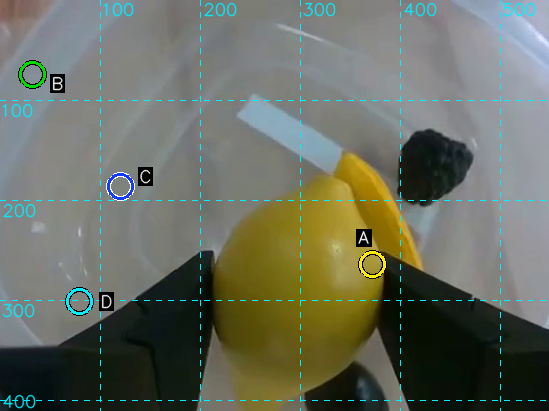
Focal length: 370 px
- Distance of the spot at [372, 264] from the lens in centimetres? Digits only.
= 8.8
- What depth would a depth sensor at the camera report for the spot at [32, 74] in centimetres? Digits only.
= 15.4
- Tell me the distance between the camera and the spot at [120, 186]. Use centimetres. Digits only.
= 14.5
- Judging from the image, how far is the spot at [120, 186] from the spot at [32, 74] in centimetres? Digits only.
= 6.4
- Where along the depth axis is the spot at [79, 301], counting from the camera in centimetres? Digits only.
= 13.8
